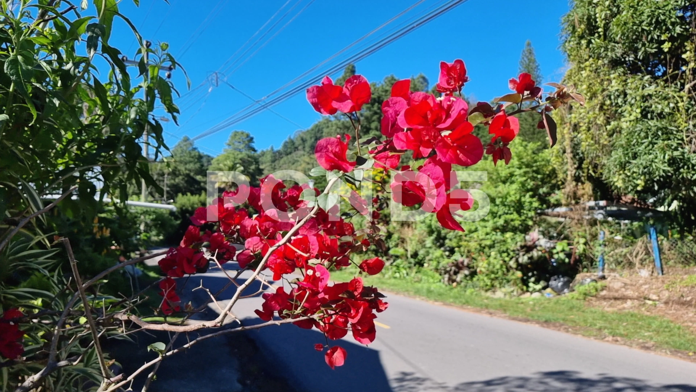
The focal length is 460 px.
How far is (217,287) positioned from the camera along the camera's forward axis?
8.73m

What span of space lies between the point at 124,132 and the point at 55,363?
32.9 inches

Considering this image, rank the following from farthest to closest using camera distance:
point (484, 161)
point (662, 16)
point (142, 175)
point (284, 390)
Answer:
point (484, 161) > point (662, 16) > point (284, 390) > point (142, 175)

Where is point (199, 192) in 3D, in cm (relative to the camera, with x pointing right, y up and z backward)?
(-1207, 32, -3716)

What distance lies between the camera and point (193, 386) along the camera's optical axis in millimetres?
3766

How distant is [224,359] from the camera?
4.68 metres

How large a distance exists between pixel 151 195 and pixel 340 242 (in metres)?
13.0

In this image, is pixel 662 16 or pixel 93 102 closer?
pixel 93 102

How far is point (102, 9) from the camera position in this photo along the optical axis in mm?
1219

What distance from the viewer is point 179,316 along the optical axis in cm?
389

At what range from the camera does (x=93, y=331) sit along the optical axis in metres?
1.01

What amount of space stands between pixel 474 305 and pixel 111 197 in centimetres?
712

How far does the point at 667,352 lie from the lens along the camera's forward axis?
4.89m

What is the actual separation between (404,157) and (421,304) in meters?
9.66

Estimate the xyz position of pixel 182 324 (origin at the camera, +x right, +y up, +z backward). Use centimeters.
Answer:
(-50, -39, -139)

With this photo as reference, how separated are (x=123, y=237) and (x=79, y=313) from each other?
5277 millimetres

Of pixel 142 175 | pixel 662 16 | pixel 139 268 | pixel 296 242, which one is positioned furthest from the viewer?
pixel 139 268

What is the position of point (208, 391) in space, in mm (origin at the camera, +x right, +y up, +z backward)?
(-1134, -1587, -3723)

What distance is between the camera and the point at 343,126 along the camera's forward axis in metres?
24.2

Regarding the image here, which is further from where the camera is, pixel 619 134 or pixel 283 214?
pixel 619 134

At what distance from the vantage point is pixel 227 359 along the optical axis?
4699 millimetres

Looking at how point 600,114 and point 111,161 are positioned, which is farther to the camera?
point 600,114

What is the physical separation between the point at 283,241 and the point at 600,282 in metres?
8.54
